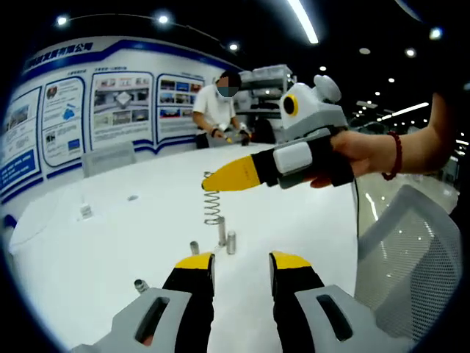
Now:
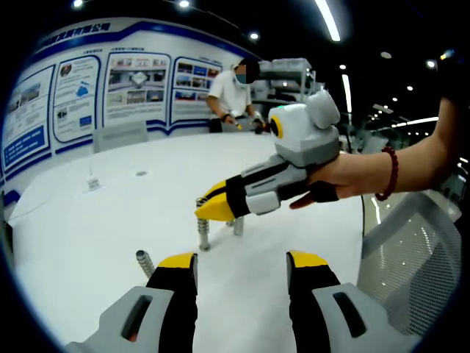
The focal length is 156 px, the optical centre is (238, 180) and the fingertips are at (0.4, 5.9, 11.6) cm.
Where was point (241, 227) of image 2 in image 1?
[234, 246]
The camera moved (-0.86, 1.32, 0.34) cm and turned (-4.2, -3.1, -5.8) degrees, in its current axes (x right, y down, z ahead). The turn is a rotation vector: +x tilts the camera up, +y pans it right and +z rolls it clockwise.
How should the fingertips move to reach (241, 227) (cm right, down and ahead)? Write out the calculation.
In image 1: (234, 246)
Lens distortion: small
Without the rotation = (234, 246) rotated by (4.2, 3.1, 5.8) degrees = (237, 233)
Disparity in y = 233 - 227 = 6 px, too small to triangulate
Depth by eye ≈ 25.8 cm
Right of the camera ≈ 0.4 cm
Down from the camera ≈ 8.2 cm
From the fingertips = (right, down, depth) - fingertips = (0.4, 8.2, 25.8) - (0.4, 5.9, 11.6) = (0.0, 2.3, 14.2) cm
Between the fingers? no
